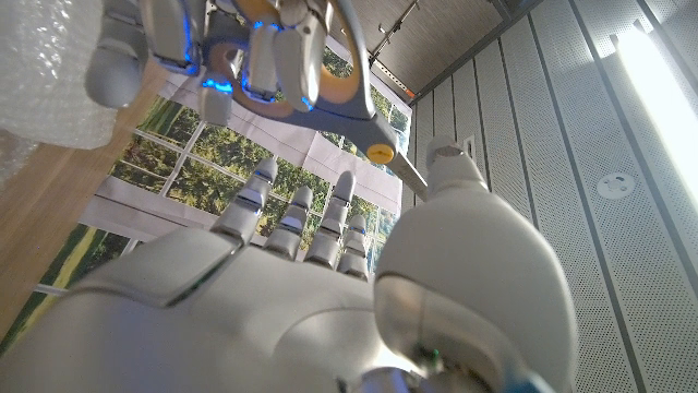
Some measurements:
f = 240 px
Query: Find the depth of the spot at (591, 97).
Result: 119 cm.
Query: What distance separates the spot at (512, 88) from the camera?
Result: 157 cm.
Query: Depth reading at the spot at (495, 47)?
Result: 180 cm.
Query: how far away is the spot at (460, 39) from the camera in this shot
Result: 187 cm.
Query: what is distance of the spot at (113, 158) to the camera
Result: 52 cm.
